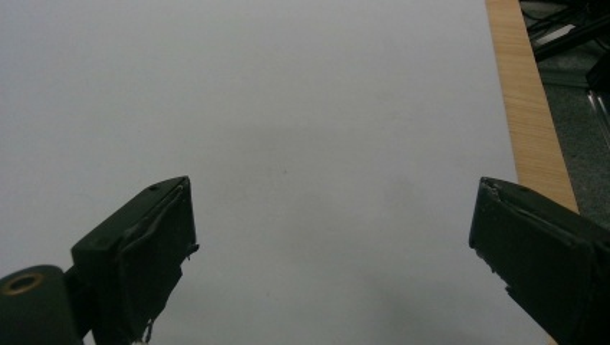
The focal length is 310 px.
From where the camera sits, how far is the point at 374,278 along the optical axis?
135 millimetres

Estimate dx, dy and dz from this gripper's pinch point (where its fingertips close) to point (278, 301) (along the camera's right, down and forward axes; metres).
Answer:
(-0.020, 0.048, 0.018)

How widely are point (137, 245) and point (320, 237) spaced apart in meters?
0.09

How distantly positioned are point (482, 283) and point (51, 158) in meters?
0.23

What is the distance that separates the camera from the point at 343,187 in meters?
0.16

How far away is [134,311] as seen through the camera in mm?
64

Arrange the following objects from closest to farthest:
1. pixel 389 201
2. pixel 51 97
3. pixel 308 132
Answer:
1. pixel 389 201
2. pixel 308 132
3. pixel 51 97

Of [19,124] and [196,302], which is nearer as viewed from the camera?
[196,302]

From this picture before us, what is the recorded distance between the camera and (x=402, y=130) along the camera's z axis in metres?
0.18

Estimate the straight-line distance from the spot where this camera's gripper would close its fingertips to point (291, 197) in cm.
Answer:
4.8

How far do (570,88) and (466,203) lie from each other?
1415mm

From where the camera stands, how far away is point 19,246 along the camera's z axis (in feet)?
0.48

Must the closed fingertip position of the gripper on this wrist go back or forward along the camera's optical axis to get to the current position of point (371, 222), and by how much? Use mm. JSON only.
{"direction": "forward", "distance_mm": 38}

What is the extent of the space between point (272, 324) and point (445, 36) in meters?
0.23

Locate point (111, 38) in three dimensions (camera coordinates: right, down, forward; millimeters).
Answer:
(-147, -102, 237)

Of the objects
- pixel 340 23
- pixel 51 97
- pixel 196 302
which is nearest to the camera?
pixel 196 302

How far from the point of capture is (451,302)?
130 mm

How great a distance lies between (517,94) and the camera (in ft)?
0.72

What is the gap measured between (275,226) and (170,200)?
7.5 centimetres

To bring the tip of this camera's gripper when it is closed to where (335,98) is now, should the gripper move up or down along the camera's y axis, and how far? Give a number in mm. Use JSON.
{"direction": "up", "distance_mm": 53}

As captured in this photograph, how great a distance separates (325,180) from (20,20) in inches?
11.25

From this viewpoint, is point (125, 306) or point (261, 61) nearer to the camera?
point (125, 306)

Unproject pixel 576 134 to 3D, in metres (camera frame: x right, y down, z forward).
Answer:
(0.920, -0.128, 1.050)

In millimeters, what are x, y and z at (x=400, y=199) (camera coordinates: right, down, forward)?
(48, 14, 157)

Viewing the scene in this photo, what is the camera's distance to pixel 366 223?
150 millimetres

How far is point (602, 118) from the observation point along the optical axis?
1.09 m

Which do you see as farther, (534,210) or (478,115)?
(478,115)
